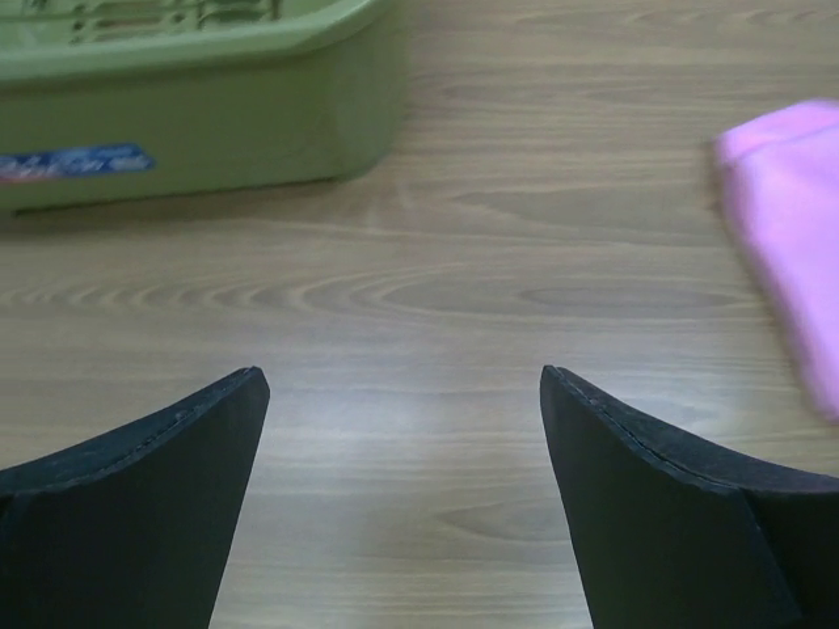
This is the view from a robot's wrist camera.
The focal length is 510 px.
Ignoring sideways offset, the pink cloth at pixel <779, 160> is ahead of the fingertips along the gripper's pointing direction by 9.7 in.
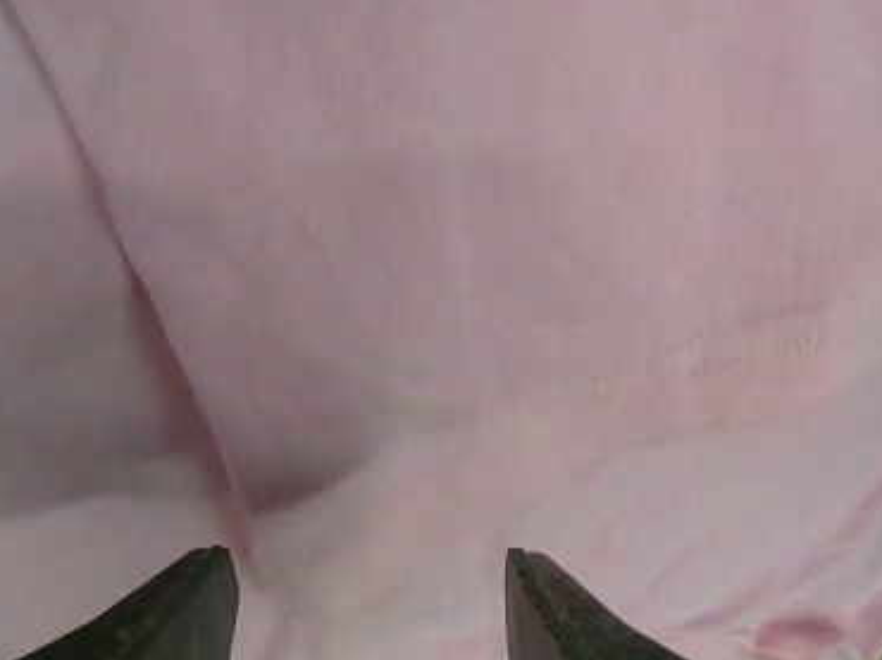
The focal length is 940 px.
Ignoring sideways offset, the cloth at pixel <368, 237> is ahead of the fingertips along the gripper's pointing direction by 1.6 in.
